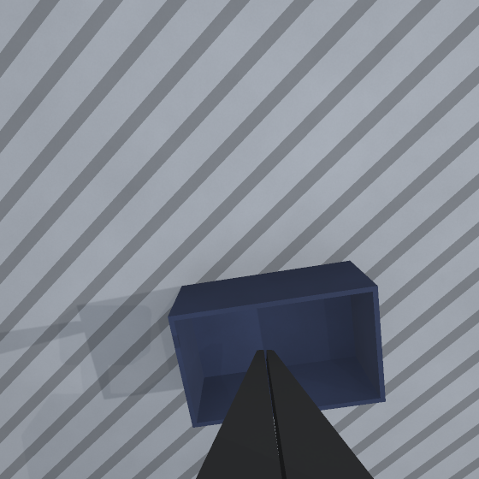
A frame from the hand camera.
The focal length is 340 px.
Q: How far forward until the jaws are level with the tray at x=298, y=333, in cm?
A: About 6.1 cm, forward only.
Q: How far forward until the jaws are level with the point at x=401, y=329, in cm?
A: About 6.4 cm, forward only.
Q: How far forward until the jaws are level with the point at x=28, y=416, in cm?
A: About 6.5 cm, forward only.
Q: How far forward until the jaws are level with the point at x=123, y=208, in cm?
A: About 6.5 cm, forward only.
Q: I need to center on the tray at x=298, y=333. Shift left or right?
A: My answer: right.
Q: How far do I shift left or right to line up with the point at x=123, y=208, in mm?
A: Close to 73 mm left.
